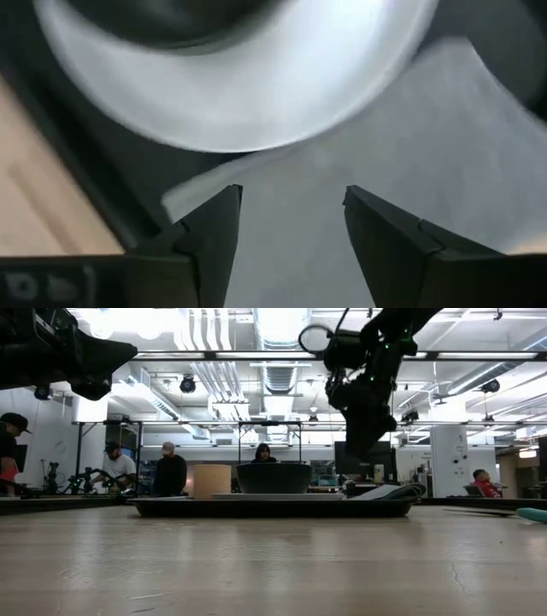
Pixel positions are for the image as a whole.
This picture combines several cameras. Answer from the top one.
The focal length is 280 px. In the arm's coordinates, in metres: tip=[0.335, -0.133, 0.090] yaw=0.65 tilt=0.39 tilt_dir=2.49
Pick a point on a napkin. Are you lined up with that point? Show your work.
Napkin: at (410, 154)
Going straight down, the gripper lands at: (301, 181)
Offset right in the picture ≈ 0.079 m
Offset up in the picture ≈ 0.020 m
Picture right, in the arm's axes = (cos(yaw), sin(yaw)) = (cos(0.65), sin(0.65)) = (0.796, 0.605)
Picture up, in the arm's axes = (-sin(yaw), cos(yaw)) = (-0.605, 0.796)
Move = offset right × picture right + offset up × picture up = 0.079 × (0.796, 0.605) + 0.020 × (-0.605, 0.796) = (0.051, 0.064) m
New position = tip + move = (0.335, -0.133) + (0.051, 0.064) = (0.386, -0.069) m
Distance to move = √(0.051² + 0.064²) = 0.082 m
Lined up (within 0.02 m)? 0.082 ≥ 0.02, so no
